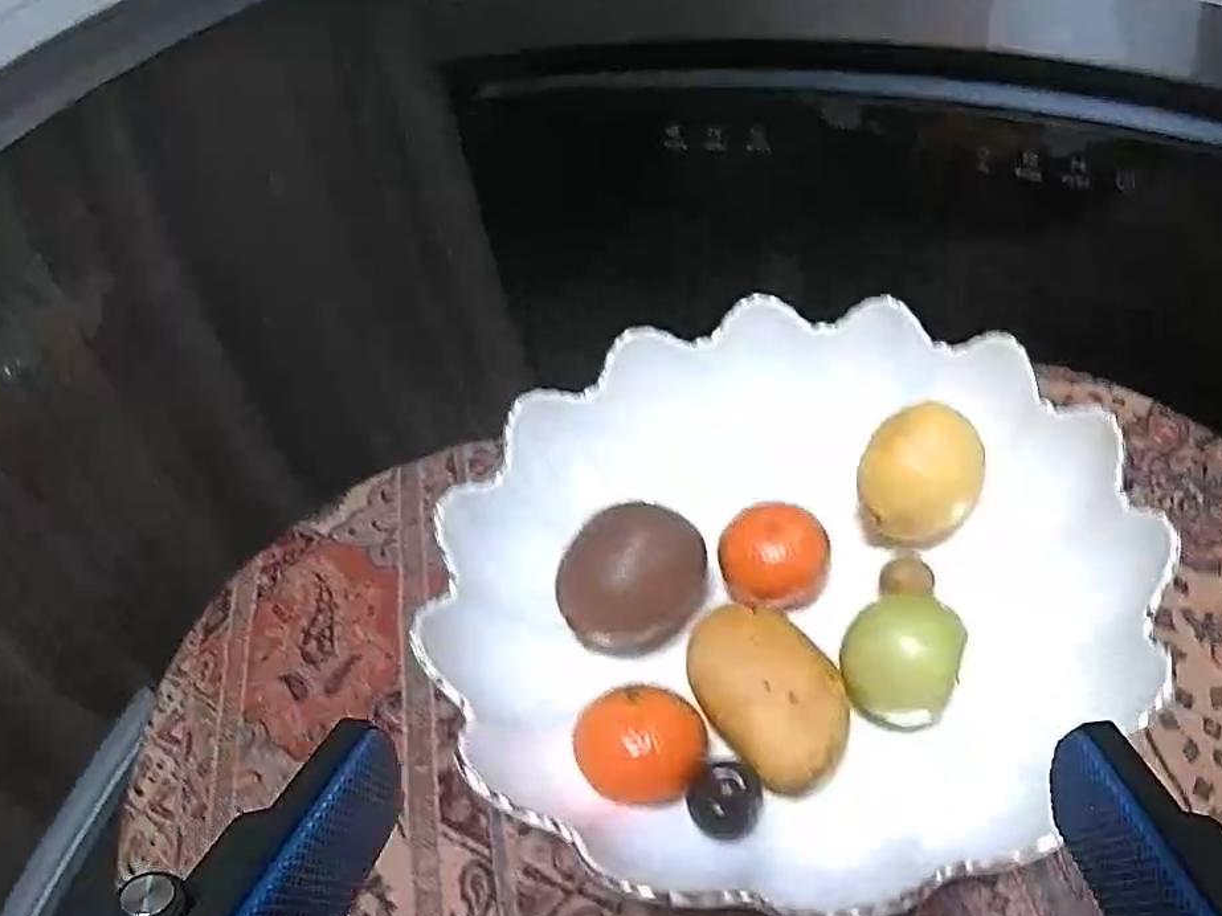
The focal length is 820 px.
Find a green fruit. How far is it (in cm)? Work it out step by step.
Pixel: (904, 646)
Edge pixels: (884, 725), (916, 595)
Apparent span = sqrt((916 - 884)^2 + (725 - 595)^2) = 134 px
Real span ≈ 4.9 cm
Depth = focal length * real span / apparent span = 820 * 4.9 / 134 = 30.0 cm
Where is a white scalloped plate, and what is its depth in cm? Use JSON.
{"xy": [772, 407], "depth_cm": 39.1}
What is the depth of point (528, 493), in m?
0.349
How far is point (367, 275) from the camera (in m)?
0.539
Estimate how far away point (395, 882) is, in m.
0.275
